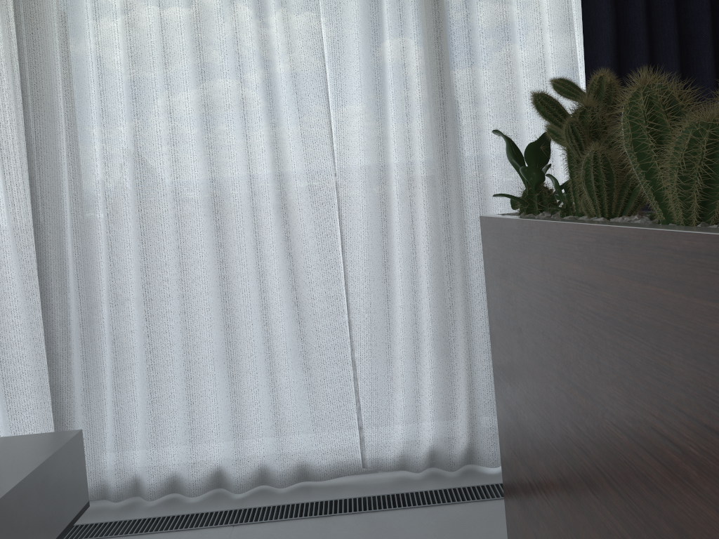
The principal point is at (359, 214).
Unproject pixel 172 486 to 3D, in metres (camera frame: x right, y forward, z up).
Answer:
(-0.69, 2.30, -1.01)

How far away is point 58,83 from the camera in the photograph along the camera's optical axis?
229 centimetres

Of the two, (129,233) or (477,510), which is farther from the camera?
(129,233)

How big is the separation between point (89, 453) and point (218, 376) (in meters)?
0.53

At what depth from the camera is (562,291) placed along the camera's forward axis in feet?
3.20

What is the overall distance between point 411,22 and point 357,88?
1.04 feet

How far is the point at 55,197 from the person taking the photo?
2.27 m

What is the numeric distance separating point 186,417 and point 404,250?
3.28ft

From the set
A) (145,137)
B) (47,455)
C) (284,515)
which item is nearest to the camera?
(47,455)

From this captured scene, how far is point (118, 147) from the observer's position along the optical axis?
7.49 feet

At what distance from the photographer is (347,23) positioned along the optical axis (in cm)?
227

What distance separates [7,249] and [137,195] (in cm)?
56

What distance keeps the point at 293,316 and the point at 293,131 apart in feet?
2.22

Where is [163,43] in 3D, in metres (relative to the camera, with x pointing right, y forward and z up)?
(-0.71, 2.24, 0.61)

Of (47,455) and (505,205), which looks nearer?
(47,455)

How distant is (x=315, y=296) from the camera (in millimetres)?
2294

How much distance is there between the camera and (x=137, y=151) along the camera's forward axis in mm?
2213

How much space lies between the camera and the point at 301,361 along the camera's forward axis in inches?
88.3

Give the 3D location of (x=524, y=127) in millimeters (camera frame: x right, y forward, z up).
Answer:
(609, 2295, 321)

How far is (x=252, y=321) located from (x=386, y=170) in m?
0.75

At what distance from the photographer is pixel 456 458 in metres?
2.27

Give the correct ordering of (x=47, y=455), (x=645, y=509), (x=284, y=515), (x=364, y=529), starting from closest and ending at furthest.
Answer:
(x=645, y=509) → (x=47, y=455) → (x=364, y=529) → (x=284, y=515)
